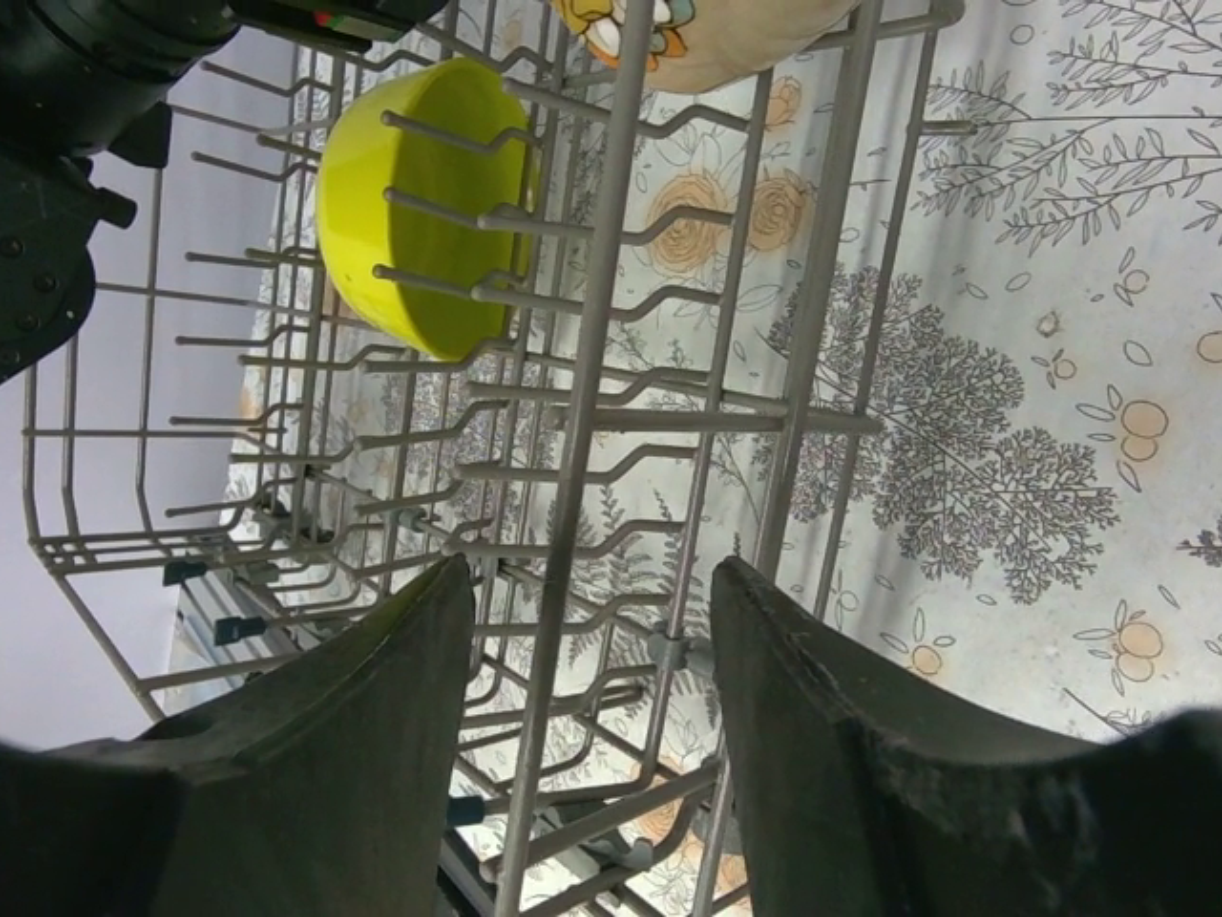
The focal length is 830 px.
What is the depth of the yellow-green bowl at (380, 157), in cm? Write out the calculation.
Actual size ≈ 9.4 cm
Edges: (404, 342), (431, 68)
Apparent size = √((431 − 404)² + (342 − 68)²) = 275 px
Depth = focal length × actual size ÷ apparent size = 830 × 9.4 ÷ 275 = 28.4 cm
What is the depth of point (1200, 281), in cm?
21.2
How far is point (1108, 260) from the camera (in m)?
0.227
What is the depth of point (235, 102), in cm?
58.3
